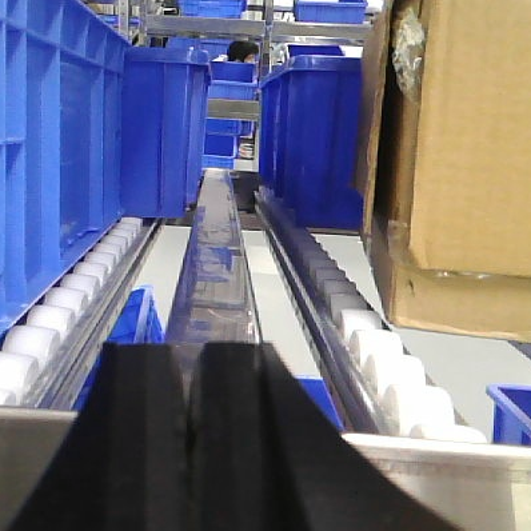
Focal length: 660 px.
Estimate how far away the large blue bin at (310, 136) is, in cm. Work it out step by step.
Actual size ≈ 17.3 cm
Edges: (310, 56), (310, 226)
Apparent size = 226 - 56 = 170 px
Distance = focal length · actual size / apparent size = 660 · 17.3 / 170 = 67.2 cm
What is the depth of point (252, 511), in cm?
7.5
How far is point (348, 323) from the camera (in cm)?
39.7
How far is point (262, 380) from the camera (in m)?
0.100
